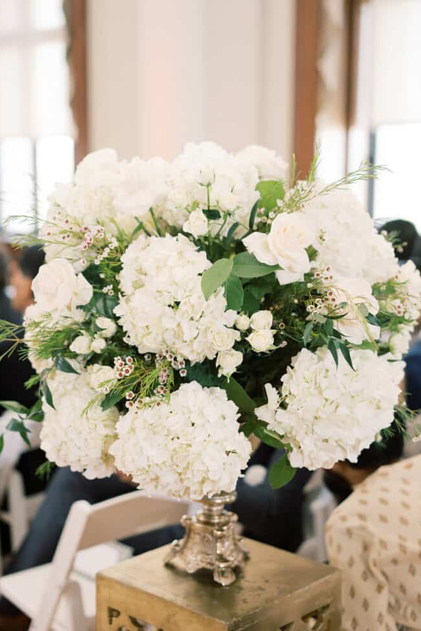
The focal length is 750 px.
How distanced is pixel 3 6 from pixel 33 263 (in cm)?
262

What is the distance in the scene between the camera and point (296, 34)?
3.05m

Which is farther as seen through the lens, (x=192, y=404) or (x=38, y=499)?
(x=38, y=499)

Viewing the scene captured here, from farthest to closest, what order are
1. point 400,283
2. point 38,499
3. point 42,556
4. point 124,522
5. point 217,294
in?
point 38,499 → point 42,556 → point 124,522 → point 400,283 → point 217,294

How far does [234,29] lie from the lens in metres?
3.16

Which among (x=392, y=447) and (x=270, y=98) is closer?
(x=392, y=447)

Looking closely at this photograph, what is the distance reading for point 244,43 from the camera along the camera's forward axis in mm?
3155

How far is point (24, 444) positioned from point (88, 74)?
6.57 ft

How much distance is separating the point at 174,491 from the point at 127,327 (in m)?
0.23

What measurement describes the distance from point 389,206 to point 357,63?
2.11 feet

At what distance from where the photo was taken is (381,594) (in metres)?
1.27

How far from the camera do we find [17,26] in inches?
182

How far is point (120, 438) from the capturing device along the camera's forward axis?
1.01 metres

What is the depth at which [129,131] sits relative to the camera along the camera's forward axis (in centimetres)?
346

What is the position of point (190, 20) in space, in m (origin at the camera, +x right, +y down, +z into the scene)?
(-0.08, -1.26, 3.18)

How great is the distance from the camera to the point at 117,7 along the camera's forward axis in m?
3.46

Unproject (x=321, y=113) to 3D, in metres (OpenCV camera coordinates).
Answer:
(0.46, -0.85, 3.13)

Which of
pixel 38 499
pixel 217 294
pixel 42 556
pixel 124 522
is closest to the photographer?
pixel 217 294

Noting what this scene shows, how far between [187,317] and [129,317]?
0.28 feet

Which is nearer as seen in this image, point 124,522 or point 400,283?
point 400,283

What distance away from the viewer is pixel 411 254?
2047 mm

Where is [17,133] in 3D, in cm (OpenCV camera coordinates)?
(-123, -116, 477)

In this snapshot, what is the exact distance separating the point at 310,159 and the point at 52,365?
2171mm
